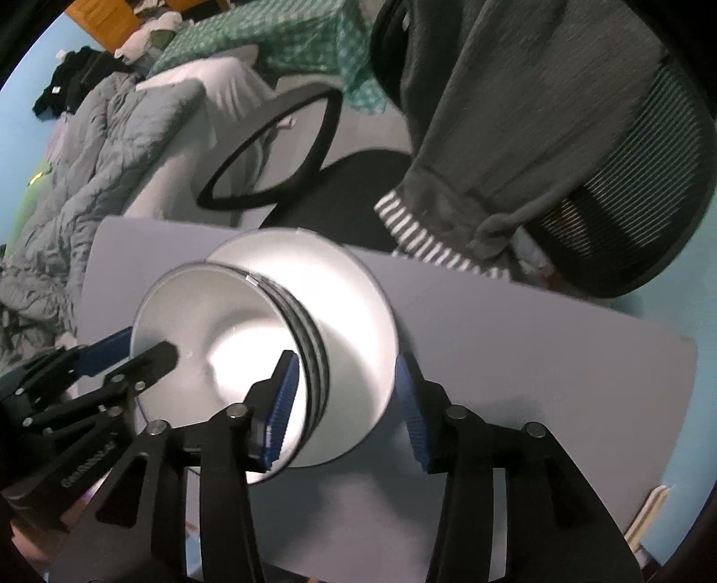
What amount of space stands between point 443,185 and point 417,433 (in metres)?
0.37

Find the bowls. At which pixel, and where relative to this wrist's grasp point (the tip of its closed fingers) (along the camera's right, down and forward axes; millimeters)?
(215, 323), offset (-89, -15, 40)

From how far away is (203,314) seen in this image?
0.529 feet

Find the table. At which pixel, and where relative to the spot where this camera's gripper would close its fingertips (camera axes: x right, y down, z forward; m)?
(538, 359), offset (0.158, 0.021, 0.056)

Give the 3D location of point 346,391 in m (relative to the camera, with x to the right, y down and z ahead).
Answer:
(0.000, 0.065, 0.169)

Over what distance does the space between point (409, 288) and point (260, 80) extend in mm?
1140

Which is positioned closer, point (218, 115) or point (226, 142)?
point (226, 142)

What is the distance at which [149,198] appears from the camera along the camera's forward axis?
604 millimetres

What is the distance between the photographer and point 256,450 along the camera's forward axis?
2.70 inches

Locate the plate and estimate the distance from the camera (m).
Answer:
(350, 292), 0.176 m

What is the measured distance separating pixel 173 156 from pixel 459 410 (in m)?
0.88

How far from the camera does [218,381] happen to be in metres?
0.17

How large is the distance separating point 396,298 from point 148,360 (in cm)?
18.0

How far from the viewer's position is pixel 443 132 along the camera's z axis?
0.30m

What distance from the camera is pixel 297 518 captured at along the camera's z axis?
20.3cm

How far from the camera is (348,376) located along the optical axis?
0.559ft

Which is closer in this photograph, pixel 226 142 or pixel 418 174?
pixel 226 142

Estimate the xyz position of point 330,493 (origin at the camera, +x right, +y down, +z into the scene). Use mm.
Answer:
(-15, 184, 201)

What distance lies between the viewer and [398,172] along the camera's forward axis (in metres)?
0.44

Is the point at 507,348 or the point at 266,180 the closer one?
the point at 507,348
